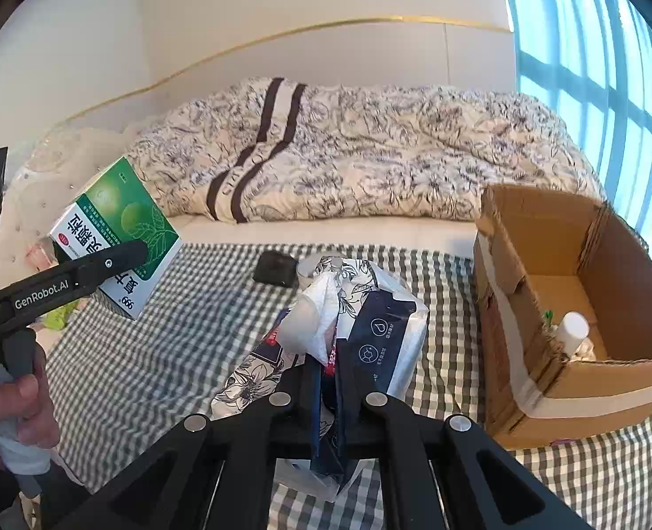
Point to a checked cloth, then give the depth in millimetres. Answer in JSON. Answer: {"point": [158, 376], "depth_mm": 319}
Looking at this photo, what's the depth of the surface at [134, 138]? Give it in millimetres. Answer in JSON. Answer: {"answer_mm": 811}
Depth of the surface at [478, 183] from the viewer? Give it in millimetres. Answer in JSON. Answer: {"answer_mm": 482}
